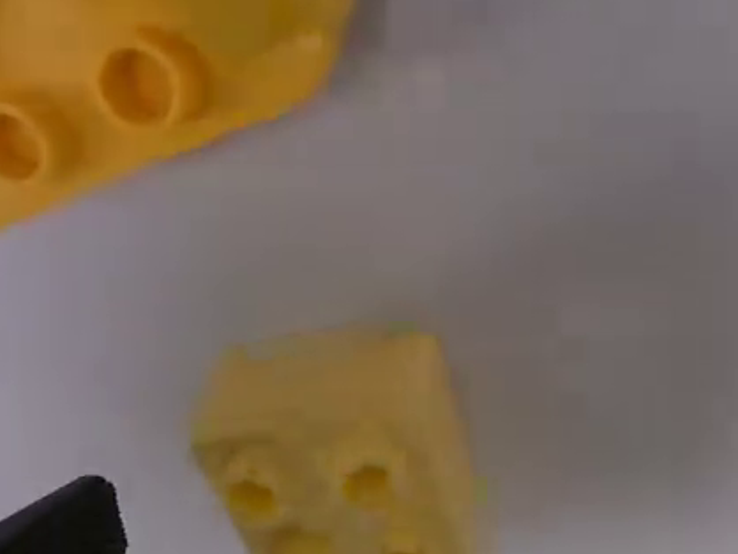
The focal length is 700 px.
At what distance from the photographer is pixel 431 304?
0.101 meters

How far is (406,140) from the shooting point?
9.0cm

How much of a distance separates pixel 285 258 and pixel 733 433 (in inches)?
2.93

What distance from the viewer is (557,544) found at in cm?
12.2

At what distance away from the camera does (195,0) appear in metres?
0.062

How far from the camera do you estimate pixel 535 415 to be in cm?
10.8

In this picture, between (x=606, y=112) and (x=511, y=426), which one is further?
(x=511, y=426)

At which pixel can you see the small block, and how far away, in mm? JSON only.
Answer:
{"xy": [343, 471], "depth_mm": 92}

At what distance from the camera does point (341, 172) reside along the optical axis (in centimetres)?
9.3

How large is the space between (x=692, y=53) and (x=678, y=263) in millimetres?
29

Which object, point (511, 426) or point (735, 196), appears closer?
point (735, 196)

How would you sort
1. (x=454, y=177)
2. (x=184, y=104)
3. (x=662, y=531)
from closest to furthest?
(x=184, y=104) < (x=454, y=177) < (x=662, y=531)

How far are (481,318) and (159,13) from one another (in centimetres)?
5.9

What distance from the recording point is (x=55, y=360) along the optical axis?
0.119 meters

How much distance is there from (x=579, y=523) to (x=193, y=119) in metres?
0.093

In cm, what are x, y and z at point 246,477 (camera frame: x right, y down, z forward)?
(-1.6, 2.7, 9.6)

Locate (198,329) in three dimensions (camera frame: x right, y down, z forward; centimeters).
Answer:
(-2.6, 0.8, 11.1)

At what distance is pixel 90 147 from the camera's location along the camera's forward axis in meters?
0.075
